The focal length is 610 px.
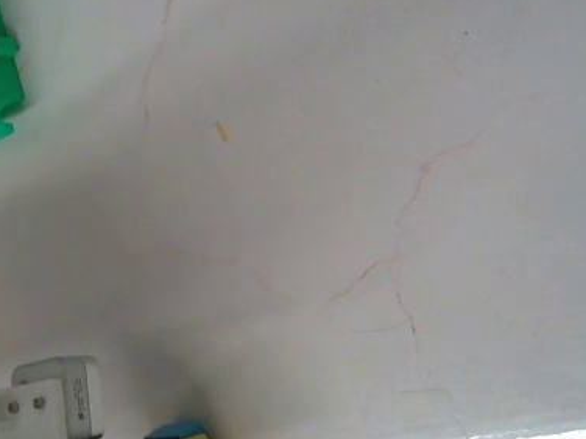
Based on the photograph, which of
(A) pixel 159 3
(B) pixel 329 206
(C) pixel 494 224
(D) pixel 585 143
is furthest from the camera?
(A) pixel 159 3

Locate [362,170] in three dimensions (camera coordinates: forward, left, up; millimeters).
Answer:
(295, -32, 23)

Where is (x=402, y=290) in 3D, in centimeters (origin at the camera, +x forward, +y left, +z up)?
(29.5, -5.2, -3.4)

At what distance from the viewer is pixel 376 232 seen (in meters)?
0.30

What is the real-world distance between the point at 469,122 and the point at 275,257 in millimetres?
118

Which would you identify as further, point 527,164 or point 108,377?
point 108,377

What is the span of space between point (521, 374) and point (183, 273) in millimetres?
189

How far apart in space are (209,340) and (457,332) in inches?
5.67

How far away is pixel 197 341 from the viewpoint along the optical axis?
0.36 metres

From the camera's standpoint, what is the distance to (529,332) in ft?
0.89

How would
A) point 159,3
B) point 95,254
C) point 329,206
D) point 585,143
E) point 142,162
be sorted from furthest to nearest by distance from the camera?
point 95,254 → point 142,162 → point 159,3 → point 329,206 → point 585,143

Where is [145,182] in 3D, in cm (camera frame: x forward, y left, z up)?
(36.1, 8.8, 2.2)

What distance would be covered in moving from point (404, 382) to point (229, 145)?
0.495ft

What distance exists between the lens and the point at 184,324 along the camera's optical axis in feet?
1.19

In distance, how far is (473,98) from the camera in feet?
0.88

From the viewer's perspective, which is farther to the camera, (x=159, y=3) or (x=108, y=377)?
(x=108, y=377)

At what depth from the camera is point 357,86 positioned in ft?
0.95

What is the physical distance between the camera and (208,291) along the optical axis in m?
0.35

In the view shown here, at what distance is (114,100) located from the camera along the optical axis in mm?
362

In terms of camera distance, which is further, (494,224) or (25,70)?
(25,70)

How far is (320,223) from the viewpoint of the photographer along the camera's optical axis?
1.017 feet

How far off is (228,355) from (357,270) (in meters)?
0.10
